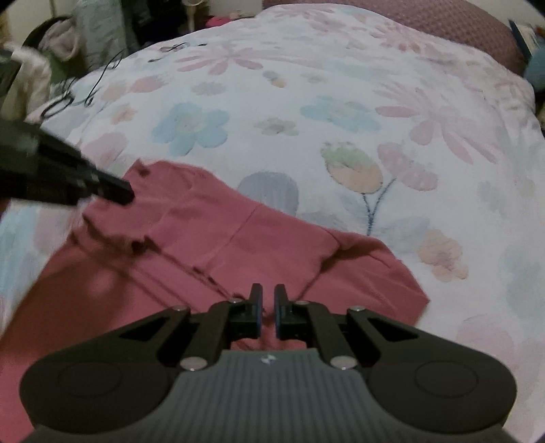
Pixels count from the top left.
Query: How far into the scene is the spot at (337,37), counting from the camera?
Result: 35.5 in
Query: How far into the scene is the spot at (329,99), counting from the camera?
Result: 18.0 in
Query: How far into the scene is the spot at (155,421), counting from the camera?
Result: 1.4 in
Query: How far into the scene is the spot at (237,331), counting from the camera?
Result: 3.6 in
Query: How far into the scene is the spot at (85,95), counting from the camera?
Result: 20.8 in
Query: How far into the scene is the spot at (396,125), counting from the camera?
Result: 16.1 in
